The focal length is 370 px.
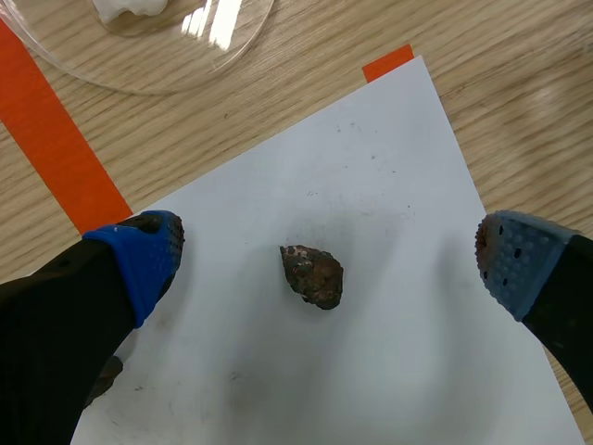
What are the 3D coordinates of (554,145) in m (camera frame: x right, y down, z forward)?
(0.101, -0.033, 0.143)

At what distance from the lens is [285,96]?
0.13m

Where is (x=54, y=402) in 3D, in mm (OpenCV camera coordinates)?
(-45, 32, 66)

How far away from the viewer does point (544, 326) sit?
0.283 feet

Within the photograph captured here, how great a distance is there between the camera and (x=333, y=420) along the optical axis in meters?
0.15

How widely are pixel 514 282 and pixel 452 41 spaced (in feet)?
0.30

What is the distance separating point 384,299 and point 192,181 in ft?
0.29

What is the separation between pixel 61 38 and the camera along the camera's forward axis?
11.8 cm

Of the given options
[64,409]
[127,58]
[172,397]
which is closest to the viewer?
[64,409]

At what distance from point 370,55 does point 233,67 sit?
0.05 m

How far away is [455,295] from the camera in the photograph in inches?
5.93

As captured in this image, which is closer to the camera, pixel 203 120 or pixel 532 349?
pixel 203 120

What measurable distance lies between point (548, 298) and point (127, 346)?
0.456 ft

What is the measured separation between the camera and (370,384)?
0.15 metres

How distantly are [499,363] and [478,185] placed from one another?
0.08 m

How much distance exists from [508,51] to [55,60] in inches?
6.30

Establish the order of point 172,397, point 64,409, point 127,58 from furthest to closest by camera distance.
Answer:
point 172,397 > point 127,58 > point 64,409

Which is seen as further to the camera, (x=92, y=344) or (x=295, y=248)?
(x=295, y=248)

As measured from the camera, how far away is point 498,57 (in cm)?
13.5

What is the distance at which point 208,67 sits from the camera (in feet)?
0.41

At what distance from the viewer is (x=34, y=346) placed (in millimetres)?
61

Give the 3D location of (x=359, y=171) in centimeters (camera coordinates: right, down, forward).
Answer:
(2.3, -2.1, 13.7)

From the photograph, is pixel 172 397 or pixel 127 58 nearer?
pixel 127 58
